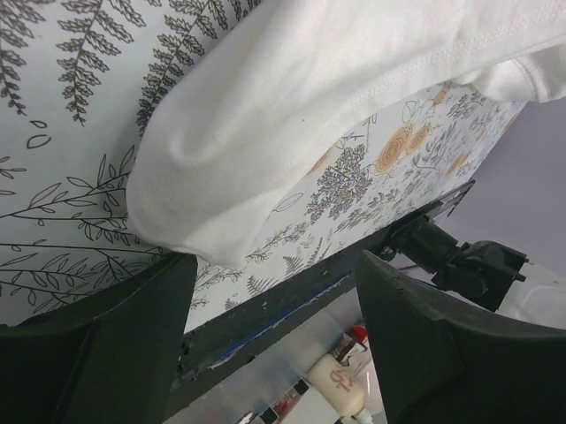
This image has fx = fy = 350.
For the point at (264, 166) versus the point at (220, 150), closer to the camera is the point at (220, 150).
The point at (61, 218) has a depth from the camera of 3.8 inches.
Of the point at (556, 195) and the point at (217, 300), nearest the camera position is the point at (217, 300).
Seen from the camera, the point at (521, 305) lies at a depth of 16.1 inches.
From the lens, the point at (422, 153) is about 12.4 inches away.
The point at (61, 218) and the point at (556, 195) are 30.5 inches apart.
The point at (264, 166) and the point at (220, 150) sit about 2.2 inches from each other.
